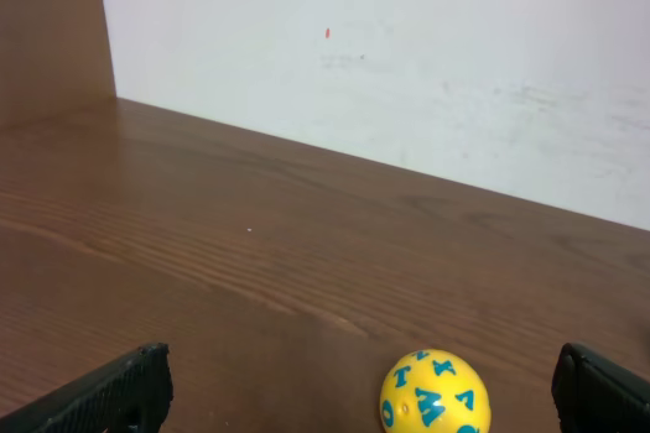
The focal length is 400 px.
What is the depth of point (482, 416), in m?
0.218
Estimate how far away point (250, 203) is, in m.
0.459
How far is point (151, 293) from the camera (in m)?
0.320
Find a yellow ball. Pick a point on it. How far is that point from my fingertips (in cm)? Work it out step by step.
Where the fingertips would meet: pixel (353, 365), depth ≈ 9.5 cm
Yellow ball: pixel (435, 408), depth ≈ 21.1 cm
Forward = object depth - fingertip depth = 21.1 - 9.5 = 11.6 cm
Right of the fingertips ≈ 4.2 cm
Down from the fingertips ≈ 6.4 cm
Distance = √(forward² + right² + down²) = √(11.6² + 4.2² + 6.4²) = 13.9 cm
